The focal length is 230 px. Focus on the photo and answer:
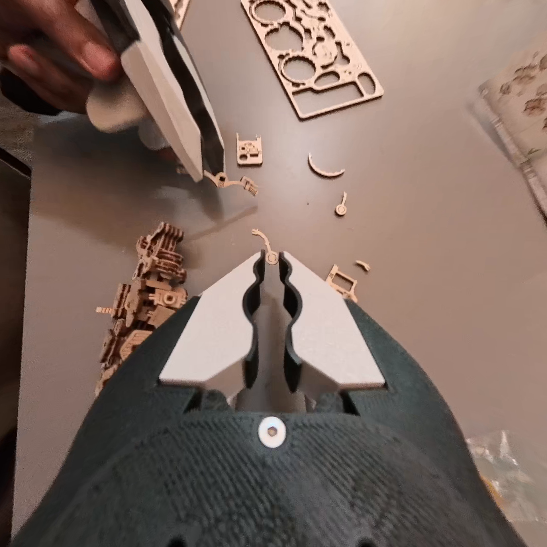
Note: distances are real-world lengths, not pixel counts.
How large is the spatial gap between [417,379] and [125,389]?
0.263ft

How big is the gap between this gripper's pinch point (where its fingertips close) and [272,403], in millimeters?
104

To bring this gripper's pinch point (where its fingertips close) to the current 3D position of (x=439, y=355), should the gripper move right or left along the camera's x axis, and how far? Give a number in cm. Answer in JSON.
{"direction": "right", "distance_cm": 12.3}

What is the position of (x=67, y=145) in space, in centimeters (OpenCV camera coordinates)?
(-17.7, -11.1, 19.8)

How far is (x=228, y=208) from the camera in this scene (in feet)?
0.628

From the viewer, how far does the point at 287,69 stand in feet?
0.751

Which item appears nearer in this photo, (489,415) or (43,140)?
(489,415)

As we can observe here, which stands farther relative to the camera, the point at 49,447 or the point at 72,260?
the point at 72,260

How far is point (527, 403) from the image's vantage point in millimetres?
165

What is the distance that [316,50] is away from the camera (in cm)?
23.1

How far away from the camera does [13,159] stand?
28.73 inches

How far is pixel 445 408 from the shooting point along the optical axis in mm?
59

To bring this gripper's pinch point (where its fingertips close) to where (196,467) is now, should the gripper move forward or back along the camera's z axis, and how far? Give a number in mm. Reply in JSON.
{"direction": "back", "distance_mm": 108}

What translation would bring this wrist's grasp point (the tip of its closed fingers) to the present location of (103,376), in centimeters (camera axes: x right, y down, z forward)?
(-10.0, 7.5, -1.7)

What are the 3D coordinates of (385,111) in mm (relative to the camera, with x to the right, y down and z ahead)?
(108, -157, 222)

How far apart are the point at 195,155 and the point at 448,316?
21.3cm

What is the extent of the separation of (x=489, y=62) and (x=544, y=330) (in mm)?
277

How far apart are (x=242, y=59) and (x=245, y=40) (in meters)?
0.026

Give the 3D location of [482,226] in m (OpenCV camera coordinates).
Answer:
(0.180, -0.041, 0.198)

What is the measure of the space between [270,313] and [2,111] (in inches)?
66.51

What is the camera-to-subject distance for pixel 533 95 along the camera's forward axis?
0.195 metres

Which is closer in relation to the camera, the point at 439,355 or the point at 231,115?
the point at 439,355

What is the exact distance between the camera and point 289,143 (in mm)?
209

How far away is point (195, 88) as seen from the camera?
160 mm

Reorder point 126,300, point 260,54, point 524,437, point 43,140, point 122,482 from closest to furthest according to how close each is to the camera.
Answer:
point 122,482
point 126,300
point 524,437
point 43,140
point 260,54

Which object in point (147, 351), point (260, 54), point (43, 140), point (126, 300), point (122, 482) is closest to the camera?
point (122, 482)

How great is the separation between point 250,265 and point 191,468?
82 mm
